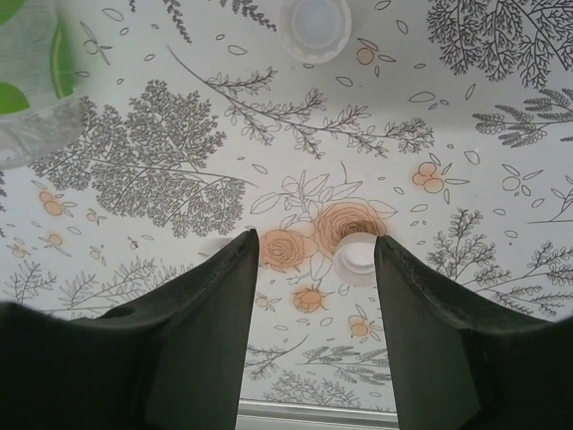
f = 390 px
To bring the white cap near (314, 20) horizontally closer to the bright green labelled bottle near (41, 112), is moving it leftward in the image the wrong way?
no
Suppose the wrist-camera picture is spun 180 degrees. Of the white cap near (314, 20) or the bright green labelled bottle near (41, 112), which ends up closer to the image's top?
the bright green labelled bottle
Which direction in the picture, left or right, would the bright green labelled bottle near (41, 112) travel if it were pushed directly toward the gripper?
right
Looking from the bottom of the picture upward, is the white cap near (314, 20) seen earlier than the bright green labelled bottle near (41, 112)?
no
